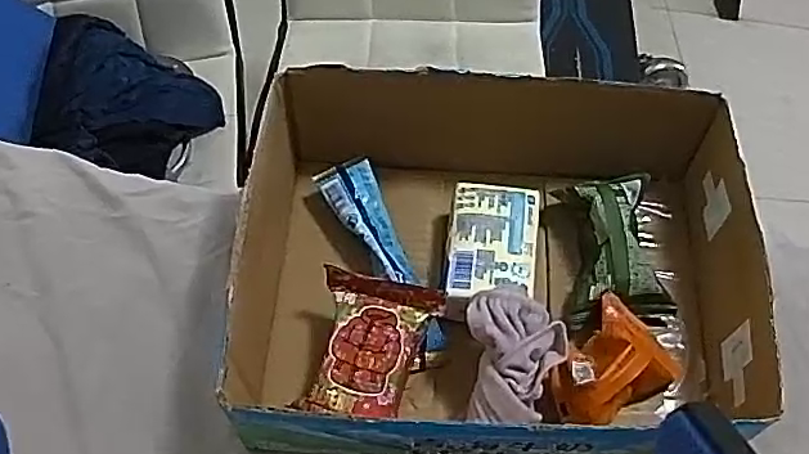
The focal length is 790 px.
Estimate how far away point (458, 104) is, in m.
0.557
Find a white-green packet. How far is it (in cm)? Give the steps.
Pixel: (494, 232)
Edges: (446, 237), (537, 246)
Size in pixels = √((537 - 446)² + (246 - 237)²) = 91 px
Physical size ≈ 6.3 cm
Distance = focal length · physical size / size in pixels = 790 · 6.3 / 91 = 54.7 cm
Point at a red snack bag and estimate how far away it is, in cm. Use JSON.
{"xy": [365, 346], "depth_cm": 49.4}
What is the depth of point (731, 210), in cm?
49.5
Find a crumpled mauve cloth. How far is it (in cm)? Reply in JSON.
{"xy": [508, 350], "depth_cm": 46.4}
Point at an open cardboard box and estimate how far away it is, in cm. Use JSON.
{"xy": [731, 252], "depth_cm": 48.6}
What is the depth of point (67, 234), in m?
0.599
